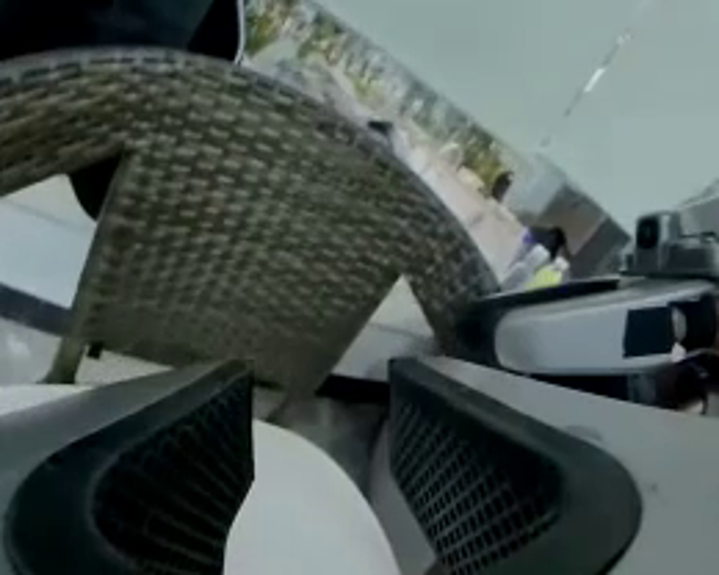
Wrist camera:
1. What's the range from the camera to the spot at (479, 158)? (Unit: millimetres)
Approximately 927 mm.
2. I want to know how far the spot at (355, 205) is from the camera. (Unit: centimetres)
Its depth is about 37.5 cm.
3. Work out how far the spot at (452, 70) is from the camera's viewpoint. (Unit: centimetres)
It's about 76.4 cm away.
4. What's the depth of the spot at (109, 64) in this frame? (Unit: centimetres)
The depth is 19.7 cm.
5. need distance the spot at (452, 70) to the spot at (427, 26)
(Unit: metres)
Best guess: 0.115 m.
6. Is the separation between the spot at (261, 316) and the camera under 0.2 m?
no
